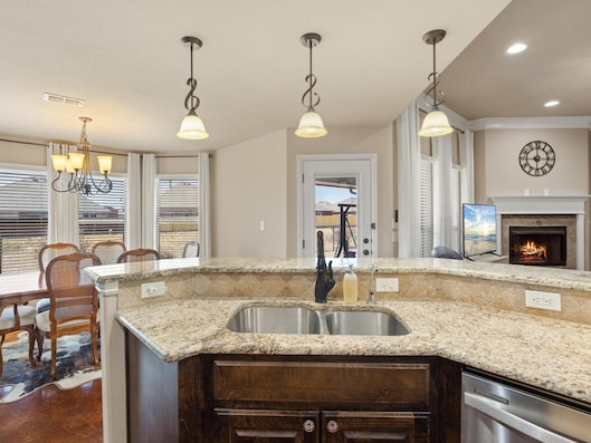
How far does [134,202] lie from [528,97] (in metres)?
5.99

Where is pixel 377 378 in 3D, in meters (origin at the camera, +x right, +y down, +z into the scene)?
(0.28, 0.55, 1.17)

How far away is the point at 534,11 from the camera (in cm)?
262

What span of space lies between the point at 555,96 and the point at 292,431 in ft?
17.9

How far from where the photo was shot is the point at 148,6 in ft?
5.77

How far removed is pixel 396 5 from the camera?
180 cm

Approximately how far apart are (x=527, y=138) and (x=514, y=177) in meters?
0.70

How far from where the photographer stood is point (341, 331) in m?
1.72

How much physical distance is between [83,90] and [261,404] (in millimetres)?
3044

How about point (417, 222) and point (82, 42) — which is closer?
point (82, 42)

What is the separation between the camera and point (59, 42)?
211 cm

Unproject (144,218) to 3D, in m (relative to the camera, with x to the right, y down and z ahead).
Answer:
(-2.48, -0.06, 5.43)

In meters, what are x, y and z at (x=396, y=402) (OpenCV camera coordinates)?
(0.35, 0.63, 1.17)

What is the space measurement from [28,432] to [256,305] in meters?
1.81

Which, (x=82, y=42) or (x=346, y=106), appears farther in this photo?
(x=346, y=106)

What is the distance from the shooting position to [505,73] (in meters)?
3.78

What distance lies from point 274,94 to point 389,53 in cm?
114

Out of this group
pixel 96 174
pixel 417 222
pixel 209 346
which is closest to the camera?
pixel 209 346

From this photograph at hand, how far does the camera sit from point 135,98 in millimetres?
3127

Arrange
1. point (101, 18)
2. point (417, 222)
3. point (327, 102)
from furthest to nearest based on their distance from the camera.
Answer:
point (417, 222), point (327, 102), point (101, 18)

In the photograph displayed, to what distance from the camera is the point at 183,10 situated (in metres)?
1.81

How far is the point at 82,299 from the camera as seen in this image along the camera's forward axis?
290 centimetres

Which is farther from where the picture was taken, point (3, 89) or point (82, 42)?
point (3, 89)
